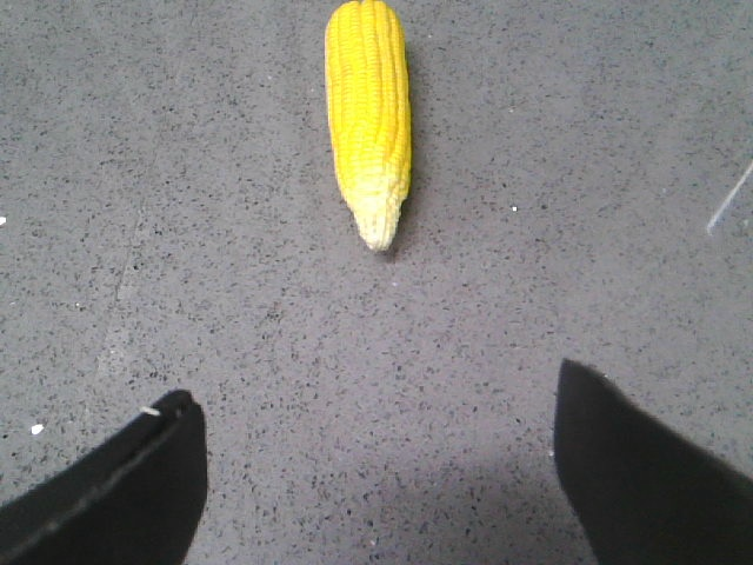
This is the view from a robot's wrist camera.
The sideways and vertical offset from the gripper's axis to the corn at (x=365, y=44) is 0.4 inches to the left and 2.9 inches up.
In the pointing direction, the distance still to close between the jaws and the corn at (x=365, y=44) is 10.9 inches.
